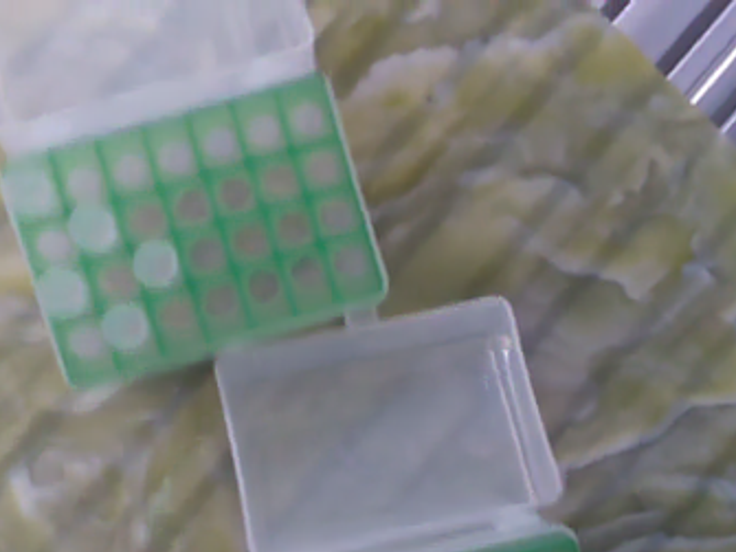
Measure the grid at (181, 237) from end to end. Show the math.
Actual size ≈ 12.0 cm
Opposite edges: (34, 281), (357, 185)
Apparent size = √((357 − 34)² + (281 − 185)²) = 337 px
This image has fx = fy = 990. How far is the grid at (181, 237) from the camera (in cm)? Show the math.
Distance from the camera = focal length × actual size / apparent size = 990 × 12.0 / 337 = 35.3 cm
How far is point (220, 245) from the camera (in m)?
0.36
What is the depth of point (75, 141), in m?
0.35
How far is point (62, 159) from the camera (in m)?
0.35
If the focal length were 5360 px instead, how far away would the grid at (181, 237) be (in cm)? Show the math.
Distance from the camera = focal length × actual size / apparent size = 5360 × 12.0 / 337 = 190.9 cm
